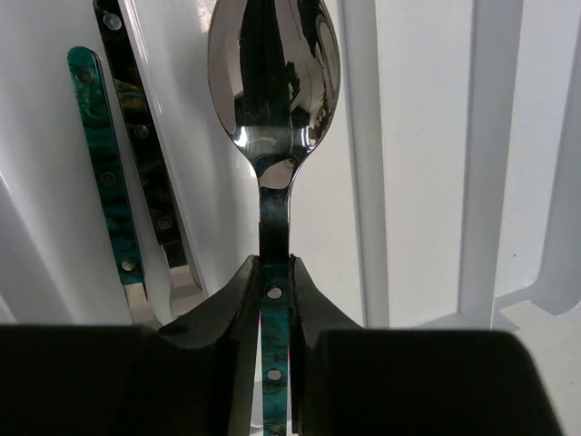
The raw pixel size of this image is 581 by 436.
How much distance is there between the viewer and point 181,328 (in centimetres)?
7.3

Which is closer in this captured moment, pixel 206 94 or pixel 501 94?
pixel 206 94

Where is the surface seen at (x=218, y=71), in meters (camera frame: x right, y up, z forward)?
(-0.023, 0.047, 0.110)

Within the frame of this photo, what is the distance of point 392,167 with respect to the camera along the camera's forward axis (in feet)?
0.71

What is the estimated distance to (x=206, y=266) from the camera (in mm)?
204

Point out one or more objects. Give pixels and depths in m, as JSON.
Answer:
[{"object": "spoon", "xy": [272, 73], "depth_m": 0.110}]

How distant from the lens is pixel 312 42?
0.11 m

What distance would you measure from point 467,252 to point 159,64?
23.1cm

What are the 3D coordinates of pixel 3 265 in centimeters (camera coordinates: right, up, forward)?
(-14.9, -2.2, 18.2)

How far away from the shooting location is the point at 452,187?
23.6cm

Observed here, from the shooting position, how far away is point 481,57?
20.2cm

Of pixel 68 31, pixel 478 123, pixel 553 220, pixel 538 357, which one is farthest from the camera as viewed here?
pixel 538 357

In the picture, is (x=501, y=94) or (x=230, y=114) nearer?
(x=230, y=114)

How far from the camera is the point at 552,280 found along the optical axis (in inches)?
11.46

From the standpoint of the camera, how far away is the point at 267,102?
0.11 meters

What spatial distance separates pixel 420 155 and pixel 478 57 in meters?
0.06

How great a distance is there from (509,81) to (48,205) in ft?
0.82
